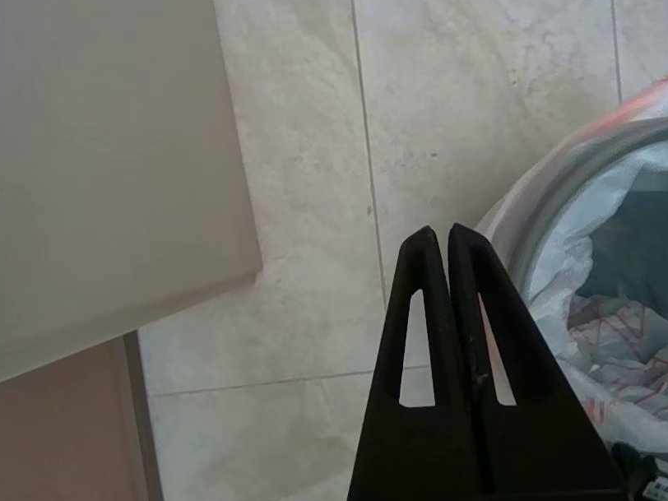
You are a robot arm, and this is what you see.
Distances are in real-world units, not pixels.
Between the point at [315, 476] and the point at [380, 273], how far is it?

267 millimetres.

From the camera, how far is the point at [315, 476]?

663 millimetres.

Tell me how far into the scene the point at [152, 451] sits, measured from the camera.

676 millimetres.

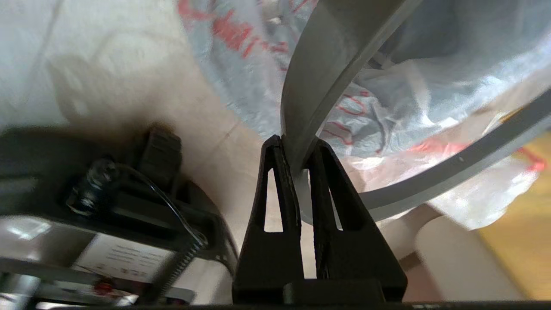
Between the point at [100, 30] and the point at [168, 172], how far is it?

219 millimetres.

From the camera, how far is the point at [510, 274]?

573 millimetres.

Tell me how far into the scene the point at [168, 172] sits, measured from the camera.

426 millimetres.

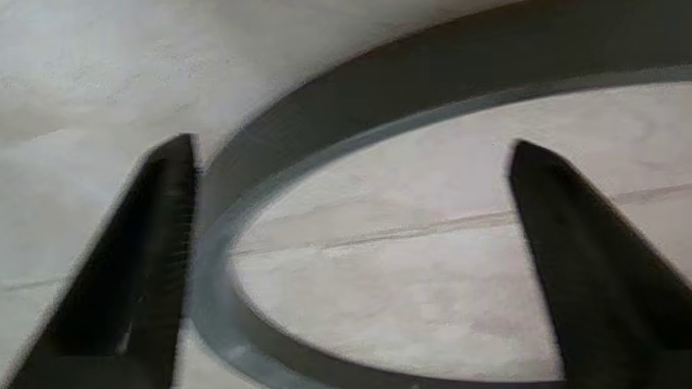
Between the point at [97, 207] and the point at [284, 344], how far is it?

109 millimetres.

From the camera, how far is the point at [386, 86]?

160 millimetres.

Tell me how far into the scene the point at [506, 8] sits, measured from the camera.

157 millimetres.

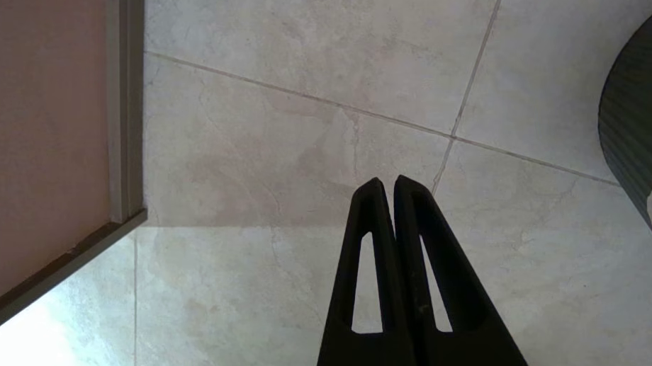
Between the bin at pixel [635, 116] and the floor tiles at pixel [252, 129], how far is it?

325 millimetres.

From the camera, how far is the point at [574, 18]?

360 millimetres.

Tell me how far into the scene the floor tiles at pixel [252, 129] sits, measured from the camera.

462 millimetres.

